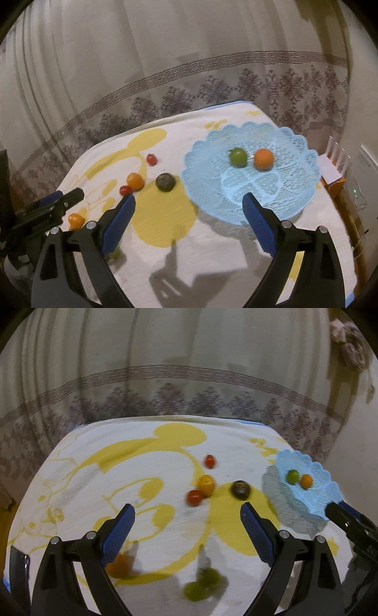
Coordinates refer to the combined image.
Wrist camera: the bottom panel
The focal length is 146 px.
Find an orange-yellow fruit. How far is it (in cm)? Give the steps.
Position in the image: (206, 484)
Edges: (199, 477), (213, 492)
Apparent size = √((213 - 199)² + (492 - 477)²) = 21 px
Actual size ≈ 3.5 cm
Distance from the camera = focal length · actual size / apparent size = 146 · 3.5 / 21 = 24.3 cm
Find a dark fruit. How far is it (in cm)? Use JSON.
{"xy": [240, 489], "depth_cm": 25.6}
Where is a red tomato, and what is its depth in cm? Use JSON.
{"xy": [194, 498], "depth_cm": 23.7}
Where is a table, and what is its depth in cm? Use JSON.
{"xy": [141, 474], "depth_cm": 29.0}
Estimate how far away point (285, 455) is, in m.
0.302
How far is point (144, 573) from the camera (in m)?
0.152
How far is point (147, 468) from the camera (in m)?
0.304
